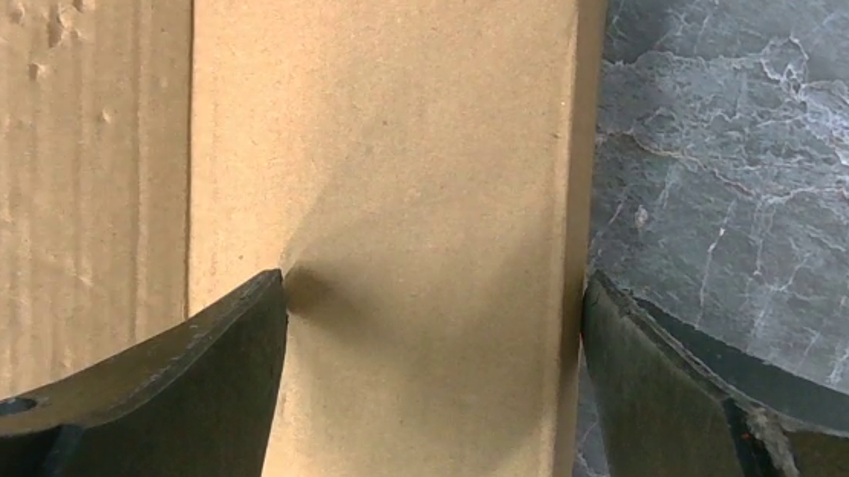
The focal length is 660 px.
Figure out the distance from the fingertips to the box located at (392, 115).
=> 0.039 metres
